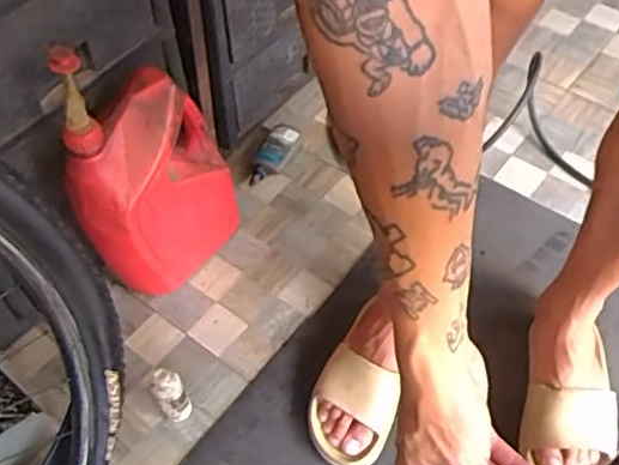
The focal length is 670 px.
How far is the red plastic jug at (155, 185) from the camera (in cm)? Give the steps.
Endpoints: (57, 44), (182, 286)
True size ≈ 37.9 cm
Size in the image = √((182 − 57)² + (286 − 44)²) = 272 px
Depth = focal length × true size / size in the image = 670 × 37.9 / 272 = 93.4 cm
